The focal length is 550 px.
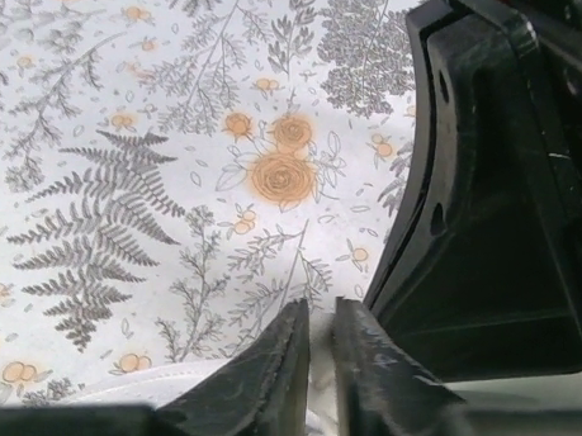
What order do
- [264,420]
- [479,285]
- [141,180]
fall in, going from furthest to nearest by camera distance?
[141,180], [479,285], [264,420]

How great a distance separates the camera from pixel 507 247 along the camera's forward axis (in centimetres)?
13.3

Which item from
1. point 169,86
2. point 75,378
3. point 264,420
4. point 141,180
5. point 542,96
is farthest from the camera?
point 169,86

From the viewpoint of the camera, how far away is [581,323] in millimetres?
138

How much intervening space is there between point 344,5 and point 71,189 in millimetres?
276

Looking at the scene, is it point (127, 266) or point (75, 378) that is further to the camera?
point (127, 266)

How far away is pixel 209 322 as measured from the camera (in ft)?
1.042

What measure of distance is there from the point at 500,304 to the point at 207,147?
10.96 inches

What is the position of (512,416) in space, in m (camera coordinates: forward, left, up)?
(0.031, -0.013, -0.012)

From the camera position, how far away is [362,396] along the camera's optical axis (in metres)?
0.079

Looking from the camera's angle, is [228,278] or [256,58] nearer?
[228,278]

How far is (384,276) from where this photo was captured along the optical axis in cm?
16.6

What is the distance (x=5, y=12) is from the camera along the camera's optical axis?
455mm

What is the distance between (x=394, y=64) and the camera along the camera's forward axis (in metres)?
0.442

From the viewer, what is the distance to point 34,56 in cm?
43.0

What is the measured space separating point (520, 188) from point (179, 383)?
0.649 feet

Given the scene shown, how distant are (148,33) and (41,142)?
0.128 meters

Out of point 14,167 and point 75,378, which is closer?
point 75,378

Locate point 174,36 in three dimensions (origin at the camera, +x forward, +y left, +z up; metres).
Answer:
(0.448, 0.092, 0.144)

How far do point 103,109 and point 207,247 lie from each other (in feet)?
0.456

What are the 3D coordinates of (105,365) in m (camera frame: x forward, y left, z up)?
(0.302, 0.101, -0.081)

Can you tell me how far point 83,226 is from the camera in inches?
13.78

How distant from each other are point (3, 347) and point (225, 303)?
0.122m
